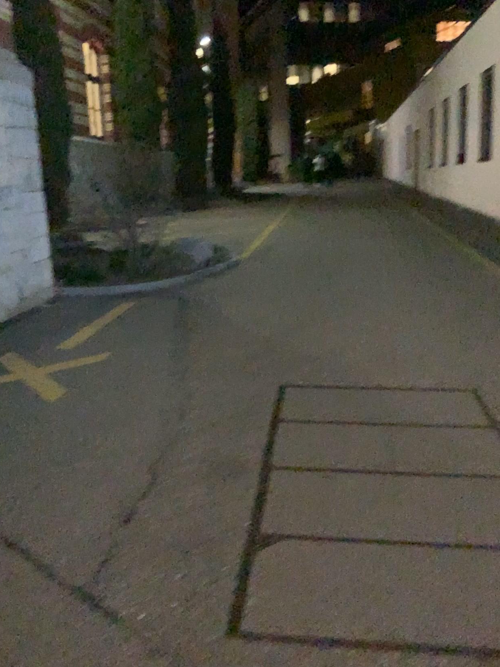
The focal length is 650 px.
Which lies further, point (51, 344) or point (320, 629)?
point (51, 344)

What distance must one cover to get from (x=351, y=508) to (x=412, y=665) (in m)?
0.86

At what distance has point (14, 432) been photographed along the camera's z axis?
3.46 metres

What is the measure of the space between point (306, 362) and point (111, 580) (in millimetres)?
2424

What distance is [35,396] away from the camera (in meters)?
3.99

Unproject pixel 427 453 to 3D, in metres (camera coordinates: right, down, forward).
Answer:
(0.84, 0.57, 3.10)

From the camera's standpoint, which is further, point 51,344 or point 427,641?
point 51,344

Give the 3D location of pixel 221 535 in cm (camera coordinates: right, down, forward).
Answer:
(-11, 77, 251)

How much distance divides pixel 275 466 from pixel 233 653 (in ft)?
3.88

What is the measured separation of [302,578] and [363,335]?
288 centimetres

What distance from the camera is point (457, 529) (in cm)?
251

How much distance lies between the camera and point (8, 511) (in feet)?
8.81

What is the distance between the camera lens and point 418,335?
488 centimetres

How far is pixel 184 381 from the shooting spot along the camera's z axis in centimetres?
419

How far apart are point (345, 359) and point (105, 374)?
5.33ft

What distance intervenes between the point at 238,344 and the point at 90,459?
193 cm

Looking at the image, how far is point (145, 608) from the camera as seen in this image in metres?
2.11

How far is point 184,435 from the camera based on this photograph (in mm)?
3391

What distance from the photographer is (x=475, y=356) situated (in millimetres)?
4422

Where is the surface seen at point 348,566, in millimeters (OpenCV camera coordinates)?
(346, 819, 2319)
